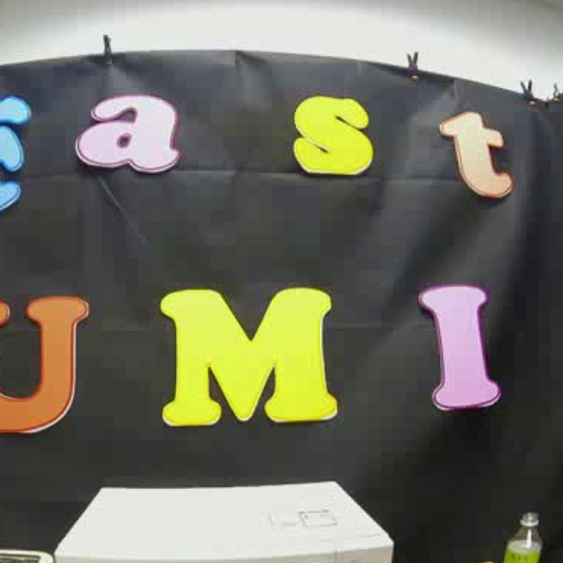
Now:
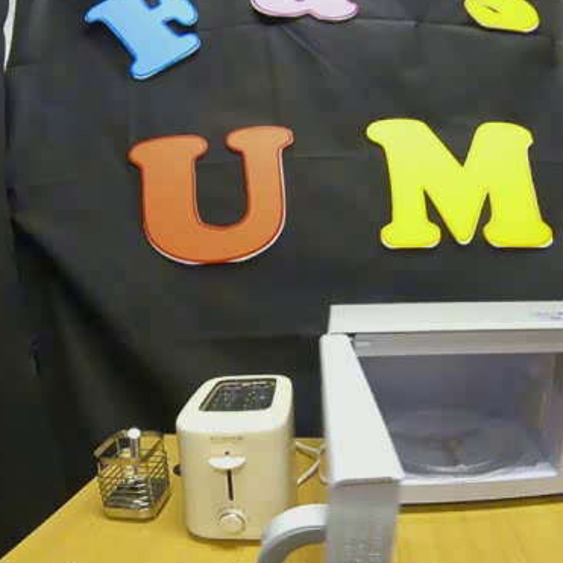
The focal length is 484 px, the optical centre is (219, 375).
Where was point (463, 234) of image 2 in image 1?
[244, 411]
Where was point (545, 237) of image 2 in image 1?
[329, 409]
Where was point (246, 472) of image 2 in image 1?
out of view
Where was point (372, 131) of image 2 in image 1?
[166, 304]
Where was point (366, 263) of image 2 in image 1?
[150, 437]
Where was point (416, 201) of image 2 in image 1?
[200, 378]
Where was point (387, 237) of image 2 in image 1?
[169, 415]
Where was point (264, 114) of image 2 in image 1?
[66, 282]
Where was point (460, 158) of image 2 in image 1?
[250, 331]
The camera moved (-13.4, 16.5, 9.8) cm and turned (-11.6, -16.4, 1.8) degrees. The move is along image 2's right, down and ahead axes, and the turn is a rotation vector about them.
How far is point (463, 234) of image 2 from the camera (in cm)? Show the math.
In image 1: (244, 411)
Lens distortion: too large to triangulate
Depth ≈ 75.0 cm
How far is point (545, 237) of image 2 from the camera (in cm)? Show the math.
In image 1: (329, 409)
Lens distortion: too large to triangulate
Depth ≈ 71.0 cm
